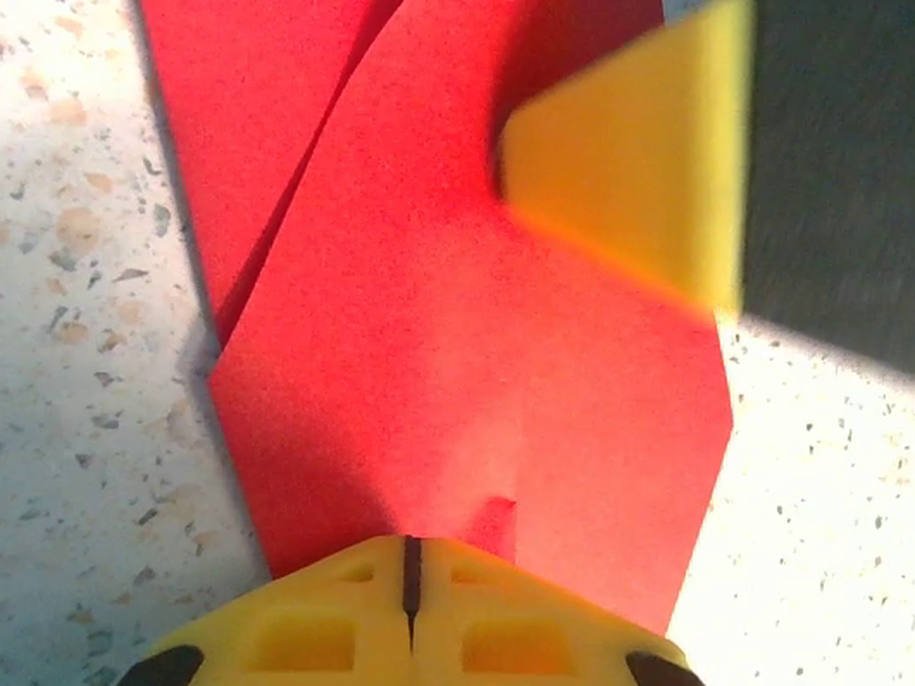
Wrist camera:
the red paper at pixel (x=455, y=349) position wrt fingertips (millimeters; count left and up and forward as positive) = (-6, 26, 18)
